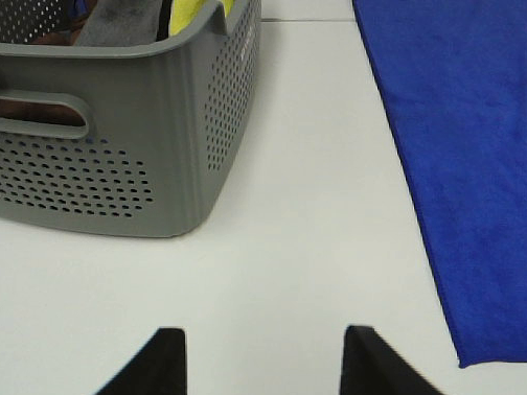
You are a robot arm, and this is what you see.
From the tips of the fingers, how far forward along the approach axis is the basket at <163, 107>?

Something like 242 mm.

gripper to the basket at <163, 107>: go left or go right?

The basket at <163, 107>? left.

